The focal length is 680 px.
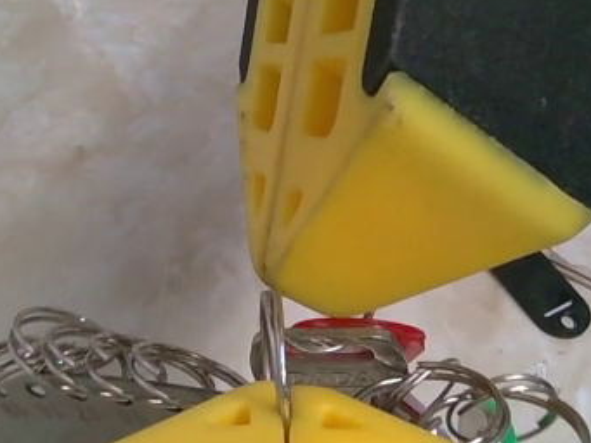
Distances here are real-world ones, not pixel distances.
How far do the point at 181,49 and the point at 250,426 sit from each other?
325 mm

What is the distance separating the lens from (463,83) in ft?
0.24

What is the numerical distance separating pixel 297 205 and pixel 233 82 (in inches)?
10.86

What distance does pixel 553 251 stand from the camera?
28.0 centimetres

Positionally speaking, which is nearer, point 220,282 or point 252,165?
point 252,165

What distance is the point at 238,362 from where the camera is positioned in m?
0.25

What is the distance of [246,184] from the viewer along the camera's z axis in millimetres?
106

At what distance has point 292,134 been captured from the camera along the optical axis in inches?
3.59

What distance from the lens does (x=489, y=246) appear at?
8.6 cm

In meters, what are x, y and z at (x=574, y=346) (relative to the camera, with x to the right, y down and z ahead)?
(0.102, 0.045, 0.253)

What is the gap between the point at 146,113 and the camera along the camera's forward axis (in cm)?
33.9

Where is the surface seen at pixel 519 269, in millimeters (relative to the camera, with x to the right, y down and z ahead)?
(88, 18, 271)

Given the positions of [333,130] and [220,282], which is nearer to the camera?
[333,130]

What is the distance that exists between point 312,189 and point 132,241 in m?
0.21

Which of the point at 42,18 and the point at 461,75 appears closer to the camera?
the point at 461,75

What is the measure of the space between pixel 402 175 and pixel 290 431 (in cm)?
3.2

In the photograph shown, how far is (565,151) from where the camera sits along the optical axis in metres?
0.08
